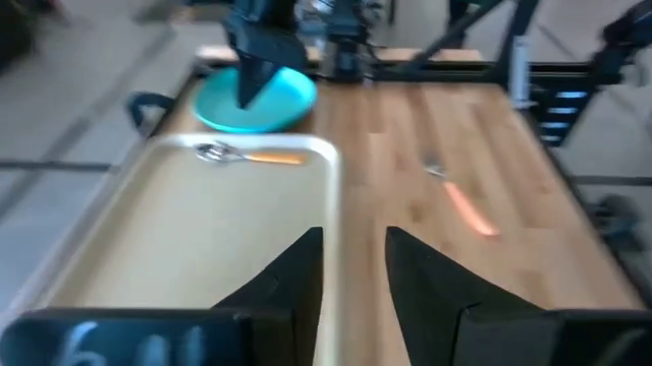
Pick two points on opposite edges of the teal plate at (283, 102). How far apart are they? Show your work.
Physical size ≈ 25.1 cm
Edges: (196, 100), (316, 100)
Size in the image = 316 − 196 = 120 px
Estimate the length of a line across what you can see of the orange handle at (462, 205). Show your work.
Physical size ≈ 11.0 cm
Edges: (444, 185), (490, 235)
Size in the image = √((490 − 444)² + (235 − 185)²) = 68 px
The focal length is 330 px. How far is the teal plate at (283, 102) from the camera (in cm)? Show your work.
Depth = focal length × physical size / size in the image = 330 × 25.1 / 120 = 69.0 cm
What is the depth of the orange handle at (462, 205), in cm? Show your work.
Depth = focal length × physical size / size in the image = 330 × 11.0 / 68 = 53.4 cm
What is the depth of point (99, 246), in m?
0.451
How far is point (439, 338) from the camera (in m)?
0.068
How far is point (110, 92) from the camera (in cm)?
246.0
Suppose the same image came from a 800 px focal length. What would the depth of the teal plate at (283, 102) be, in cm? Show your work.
Depth = focal length × physical size / size in the image = 800 × 25.1 / 120 = 167.3 cm
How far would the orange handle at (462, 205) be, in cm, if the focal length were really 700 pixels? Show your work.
Depth = focal length × physical size / size in the image = 700 × 11.0 / 68 = 113.2 cm
